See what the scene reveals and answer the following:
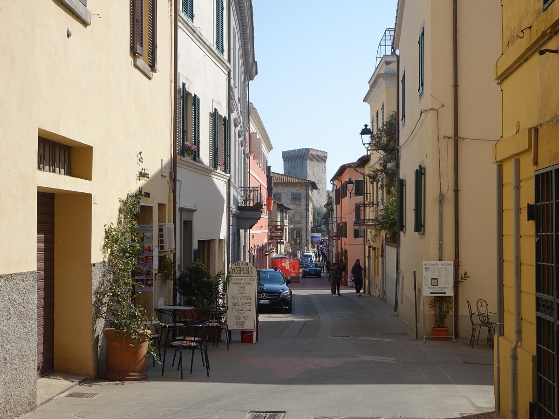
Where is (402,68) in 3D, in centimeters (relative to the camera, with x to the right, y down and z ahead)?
(382, -439, 1989)

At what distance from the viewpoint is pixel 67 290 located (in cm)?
813

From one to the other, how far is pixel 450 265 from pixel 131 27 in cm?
772

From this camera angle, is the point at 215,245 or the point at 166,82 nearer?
the point at 166,82

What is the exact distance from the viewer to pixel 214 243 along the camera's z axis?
1773 cm

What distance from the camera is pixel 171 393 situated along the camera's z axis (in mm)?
7637

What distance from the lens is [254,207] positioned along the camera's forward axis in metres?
24.0

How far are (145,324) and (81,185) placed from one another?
2015 mm

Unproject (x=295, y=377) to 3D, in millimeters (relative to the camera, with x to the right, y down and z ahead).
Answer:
(215, 2320, 8828)

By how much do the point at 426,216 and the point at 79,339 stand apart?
27.6ft

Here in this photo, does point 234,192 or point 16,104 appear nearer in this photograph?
point 16,104

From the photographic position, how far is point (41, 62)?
6586 millimetres

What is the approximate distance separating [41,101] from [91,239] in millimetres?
2117

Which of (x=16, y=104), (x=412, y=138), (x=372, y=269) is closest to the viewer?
(x=16, y=104)

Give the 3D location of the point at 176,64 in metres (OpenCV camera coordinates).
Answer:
(-2.08, -2.93, 12.91)

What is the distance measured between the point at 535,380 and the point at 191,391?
3.99 m

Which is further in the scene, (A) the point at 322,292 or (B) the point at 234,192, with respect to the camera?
(A) the point at 322,292

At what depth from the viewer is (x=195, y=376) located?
8852 millimetres

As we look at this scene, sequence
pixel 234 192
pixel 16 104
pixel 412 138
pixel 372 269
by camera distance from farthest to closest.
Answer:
pixel 372 269
pixel 234 192
pixel 412 138
pixel 16 104

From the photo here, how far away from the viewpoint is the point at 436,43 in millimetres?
13648

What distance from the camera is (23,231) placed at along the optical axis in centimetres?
618

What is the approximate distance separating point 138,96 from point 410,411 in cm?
651

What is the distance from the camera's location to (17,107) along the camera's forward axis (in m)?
6.04
